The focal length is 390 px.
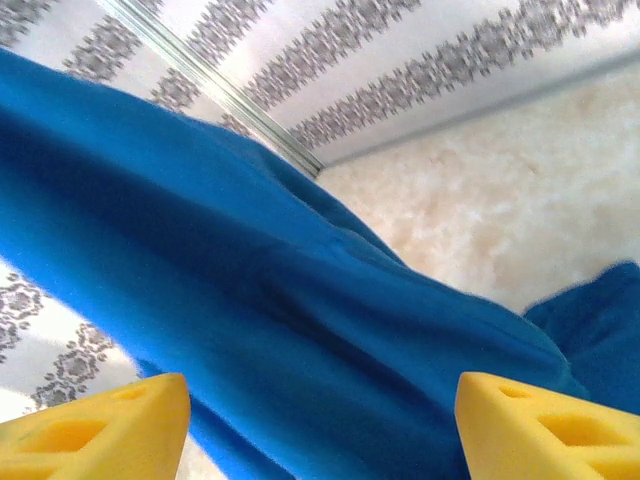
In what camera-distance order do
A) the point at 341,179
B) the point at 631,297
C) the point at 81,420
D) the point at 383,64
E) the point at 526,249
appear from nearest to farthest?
the point at 81,420
the point at 631,297
the point at 526,249
the point at 383,64
the point at 341,179

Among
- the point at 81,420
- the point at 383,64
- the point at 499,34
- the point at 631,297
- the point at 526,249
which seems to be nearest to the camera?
the point at 81,420

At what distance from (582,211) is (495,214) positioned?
0.091m

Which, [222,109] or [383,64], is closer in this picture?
[383,64]

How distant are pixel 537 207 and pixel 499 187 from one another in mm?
64

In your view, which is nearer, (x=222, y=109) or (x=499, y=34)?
(x=499, y=34)

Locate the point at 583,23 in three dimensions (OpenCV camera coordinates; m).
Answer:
(0.295, -0.248, 0.437)

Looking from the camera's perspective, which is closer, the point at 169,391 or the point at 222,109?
the point at 169,391

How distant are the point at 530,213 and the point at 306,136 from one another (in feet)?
1.882

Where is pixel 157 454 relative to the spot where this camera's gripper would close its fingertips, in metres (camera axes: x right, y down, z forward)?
(-0.033, 0.006, -0.016)

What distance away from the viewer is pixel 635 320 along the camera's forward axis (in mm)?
272

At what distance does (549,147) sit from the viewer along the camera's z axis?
0.437m

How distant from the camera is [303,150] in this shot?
92.8cm

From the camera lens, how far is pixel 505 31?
0.483 m

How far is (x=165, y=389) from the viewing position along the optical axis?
81 mm

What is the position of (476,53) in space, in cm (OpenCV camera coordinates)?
(21.1, -25.8, 52.7)

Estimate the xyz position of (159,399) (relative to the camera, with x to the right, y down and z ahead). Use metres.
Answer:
(-0.032, 0.031, 0.078)

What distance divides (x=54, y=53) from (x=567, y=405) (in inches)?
34.39

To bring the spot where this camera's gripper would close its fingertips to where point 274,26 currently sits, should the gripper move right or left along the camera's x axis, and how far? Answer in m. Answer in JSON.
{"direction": "left", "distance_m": 0.076}

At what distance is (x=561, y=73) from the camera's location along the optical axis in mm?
492

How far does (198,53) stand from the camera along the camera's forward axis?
0.789 meters

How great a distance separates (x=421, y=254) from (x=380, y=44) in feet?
1.067

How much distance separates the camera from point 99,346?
0.709 meters

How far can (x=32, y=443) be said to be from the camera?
0.209 feet

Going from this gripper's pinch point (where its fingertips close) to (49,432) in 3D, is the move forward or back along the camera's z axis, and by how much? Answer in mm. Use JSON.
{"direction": "back", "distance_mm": 26}

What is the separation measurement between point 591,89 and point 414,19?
23.7 centimetres

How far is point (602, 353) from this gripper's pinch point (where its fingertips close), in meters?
0.272
